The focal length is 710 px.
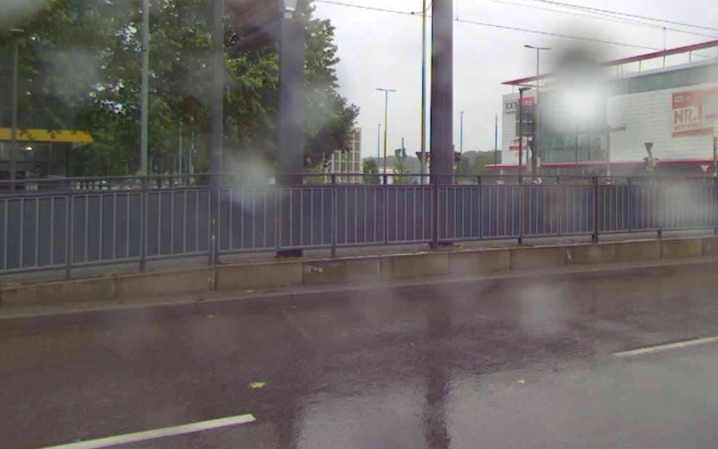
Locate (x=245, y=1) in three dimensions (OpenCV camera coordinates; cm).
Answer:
(-147, -278, 926)

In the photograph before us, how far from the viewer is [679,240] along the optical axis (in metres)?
11.2

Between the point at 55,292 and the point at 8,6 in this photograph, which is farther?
the point at 8,6

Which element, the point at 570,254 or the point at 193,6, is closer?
the point at 570,254

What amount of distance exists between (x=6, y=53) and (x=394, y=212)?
2856 cm

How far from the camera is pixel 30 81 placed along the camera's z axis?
106 feet

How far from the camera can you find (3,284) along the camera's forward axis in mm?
7008

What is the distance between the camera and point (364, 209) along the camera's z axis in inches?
345

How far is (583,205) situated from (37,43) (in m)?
27.9

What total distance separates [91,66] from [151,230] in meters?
28.1

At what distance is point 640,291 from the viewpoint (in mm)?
10844

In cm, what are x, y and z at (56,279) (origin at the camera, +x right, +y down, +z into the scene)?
(-287, 49, 716)

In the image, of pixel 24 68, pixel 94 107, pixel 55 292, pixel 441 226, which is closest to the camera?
pixel 55 292

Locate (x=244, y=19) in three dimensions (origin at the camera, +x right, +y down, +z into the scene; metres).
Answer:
(-1.48, -2.56, 9.29)

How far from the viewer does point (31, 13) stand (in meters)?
29.9

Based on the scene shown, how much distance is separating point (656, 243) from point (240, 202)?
21.9ft

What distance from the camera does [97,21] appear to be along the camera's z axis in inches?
1301

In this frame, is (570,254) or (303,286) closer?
(303,286)

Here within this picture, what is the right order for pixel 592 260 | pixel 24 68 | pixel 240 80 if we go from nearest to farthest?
pixel 592 260, pixel 24 68, pixel 240 80

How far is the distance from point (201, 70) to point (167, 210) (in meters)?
29.7

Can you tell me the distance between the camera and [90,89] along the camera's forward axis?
123 feet

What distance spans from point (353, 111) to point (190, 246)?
2070 inches

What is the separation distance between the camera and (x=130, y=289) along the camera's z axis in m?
7.50
